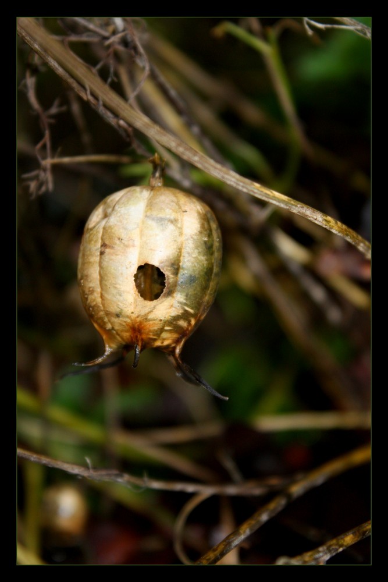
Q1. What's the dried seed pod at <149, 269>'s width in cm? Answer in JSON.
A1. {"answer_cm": 1.6}

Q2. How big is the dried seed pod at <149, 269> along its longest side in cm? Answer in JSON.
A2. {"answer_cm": 2.3}

